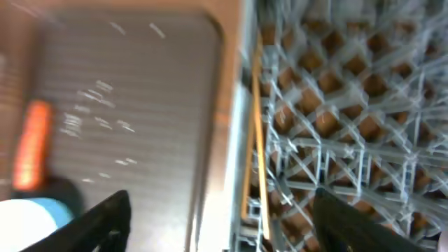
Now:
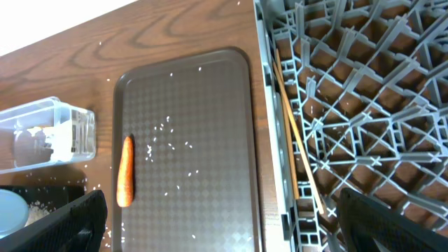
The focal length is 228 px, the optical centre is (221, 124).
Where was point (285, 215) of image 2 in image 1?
[226, 250]
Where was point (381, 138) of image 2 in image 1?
[348, 169]
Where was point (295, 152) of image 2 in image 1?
[252, 162]
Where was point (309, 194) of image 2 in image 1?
[257, 214]
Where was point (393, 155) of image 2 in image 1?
[354, 191]
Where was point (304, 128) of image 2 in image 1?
[270, 139]
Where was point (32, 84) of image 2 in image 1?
out of view
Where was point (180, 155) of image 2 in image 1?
[114, 137]
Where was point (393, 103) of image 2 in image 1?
[370, 133]
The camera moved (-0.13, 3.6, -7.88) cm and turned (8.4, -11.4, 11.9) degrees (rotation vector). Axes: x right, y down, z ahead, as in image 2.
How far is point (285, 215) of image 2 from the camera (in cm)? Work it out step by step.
Match in image 1: (226, 250)
Lens distortion: small
Corrected for the turn = (226, 250) rotated by (-8.4, 11.4, -11.9) degrees = (309, 294)
Parallax in y = 294 - 215 = 79 px
Pixels from centre = 294 - 124 = 170 px
Depth = (focal length × move down - pixels from centre × move ahead) / parallax = (228 × 3.6 - 170 × (-7.88)) / 79 = (820.8 - (-1339.6)) / 79 = 2160.4 / 79 = 27.3 cm
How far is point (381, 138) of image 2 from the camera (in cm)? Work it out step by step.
Match in image 1: (348, 169)
Lens distortion: small
Corrected for the turn = (348, 169) rotated by (-8.4, 11.4, -11.9) degrees = (434, 177)
Parallax in x = 434 - 381 = 53 px
Pixels from centre = 434 - 221 = 213 px
Depth = (focal length × move right - pixels from centre × move ahead) / parallax = (228 × (-0.13) - 213 × (-7.88)) / 53 = (-29.64 - (-1678.44)) / 53 = 1648.8 / 53 = 31.1 cm
